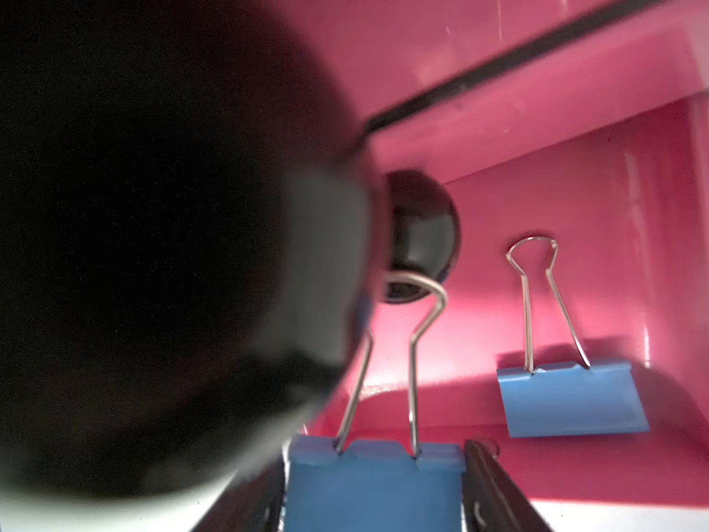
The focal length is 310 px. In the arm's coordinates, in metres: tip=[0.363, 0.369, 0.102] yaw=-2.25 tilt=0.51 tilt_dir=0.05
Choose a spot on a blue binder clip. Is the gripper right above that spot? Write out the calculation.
Blue binder clip: at (566, 398)
Going straight down, the gripper lands at: (429, 365)
Offset right in the image ≈ 0.063 m
Offset up in the image ≈ -0.002 m
Image right, in the arm's axes = (cos(yaw), sin(yaw)) = (cos(-2.25), sin(-2.25)) = (-0.628, -0.778)
Image up, in the arm's axes = (-sin(yaw), cos(yaw)) = (0.778, -0.628)
Move = offset right × image right + offset up × image up = 0.063 × (-0.628, -0.778) + (-0.002) × (0.778, -0.628) = (-0.041, -0.048) m
Target = tip + move = (0.363, 0.369) + (-0.041, -0.048) = (0.322, 0.321) m
Distance to move = √((-0.041)² + (-0.048)²) = 0.063 m
Lined up (within 0.02 m)? 0.063 ≥ 0.02, so no
